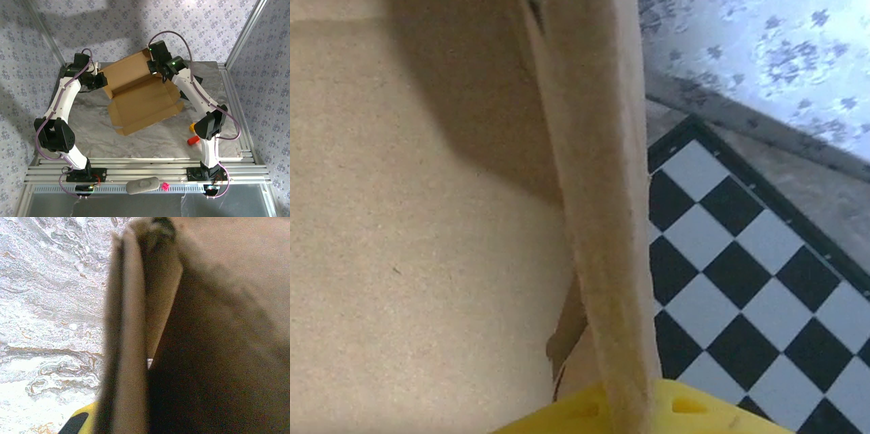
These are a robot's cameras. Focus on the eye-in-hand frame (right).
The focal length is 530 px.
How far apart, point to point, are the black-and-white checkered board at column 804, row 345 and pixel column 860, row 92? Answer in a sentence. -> The Euclidean distance from the black-and-white checkered board at column 804, row 345 to pixel column 860, row 92 measures 202 millimetres.
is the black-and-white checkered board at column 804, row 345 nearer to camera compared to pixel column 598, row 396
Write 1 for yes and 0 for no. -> 0
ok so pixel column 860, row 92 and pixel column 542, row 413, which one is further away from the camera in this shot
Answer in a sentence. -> For pixel column 860, row 92 versus pixel column 542, row 413, the deeper object is pixel column 860, row 92.
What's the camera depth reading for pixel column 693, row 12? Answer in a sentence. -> As far as I can tell, pixel column 693, row 12 is 391 millimetres from the camera.
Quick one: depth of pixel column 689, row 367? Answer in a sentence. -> From the lens, pixel column 689, row 367 is about 351 millimetres away.
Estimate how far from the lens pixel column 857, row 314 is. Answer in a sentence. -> The z-distance from the camera to pixel column 857, row 314 is 375 millimetres.
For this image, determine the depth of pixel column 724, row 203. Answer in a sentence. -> In camera coordinates, pixel column 724, row 203 has a depth of 404 millimetres.
